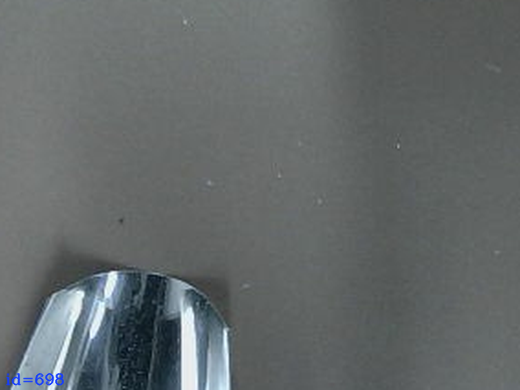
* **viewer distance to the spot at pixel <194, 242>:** 13 inches
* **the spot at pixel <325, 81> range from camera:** 13 inches
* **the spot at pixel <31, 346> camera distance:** 13 inches
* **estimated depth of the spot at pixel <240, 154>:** 13 inches
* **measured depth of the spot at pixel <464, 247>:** 13 inches
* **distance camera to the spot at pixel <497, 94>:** 13 inches
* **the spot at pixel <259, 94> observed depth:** 13 inches
